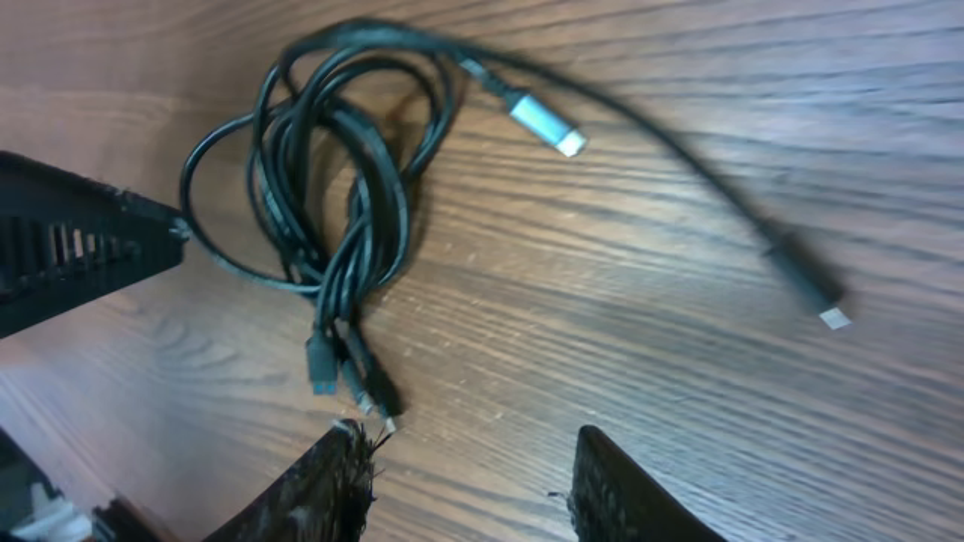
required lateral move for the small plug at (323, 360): left
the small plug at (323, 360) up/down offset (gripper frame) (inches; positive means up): -3
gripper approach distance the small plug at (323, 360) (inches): 5
